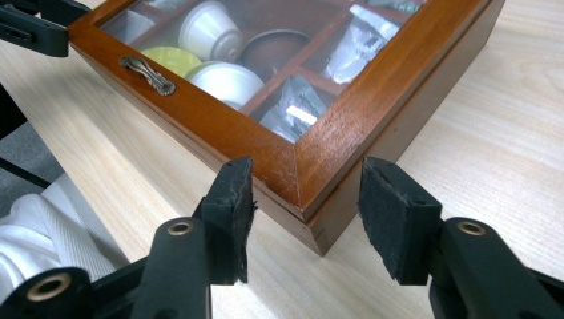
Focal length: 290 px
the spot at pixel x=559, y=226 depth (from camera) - 5.4 inches
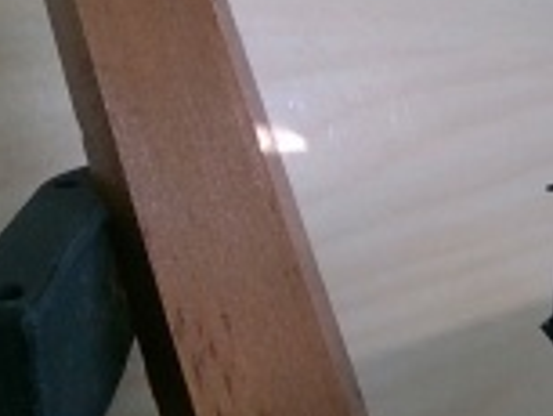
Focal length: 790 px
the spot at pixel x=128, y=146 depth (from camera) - 3.3 inches
